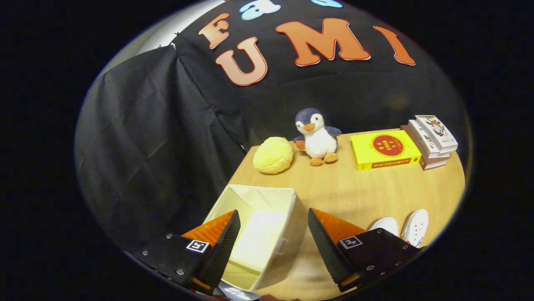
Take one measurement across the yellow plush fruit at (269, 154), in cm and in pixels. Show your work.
Actual span ~ 15.3 cm
Edges: (254, 153), (293, 157)
Span in pixels = sqrt((293 - 254)**2 + (157 - 153)**2) = 39 px
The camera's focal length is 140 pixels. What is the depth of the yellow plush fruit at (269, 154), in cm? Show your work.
Distance = focal length * actual span / span in pixels = 140 * 15.3 / 39 = 54.9 cm
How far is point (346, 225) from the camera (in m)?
0.091
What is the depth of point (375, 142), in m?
0.416
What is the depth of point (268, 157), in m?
0.522
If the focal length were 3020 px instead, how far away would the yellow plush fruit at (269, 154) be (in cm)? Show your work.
Distance = focal length * actual span / span in pixels = 3020 * 15.3 / 39 = 1184.8 cm
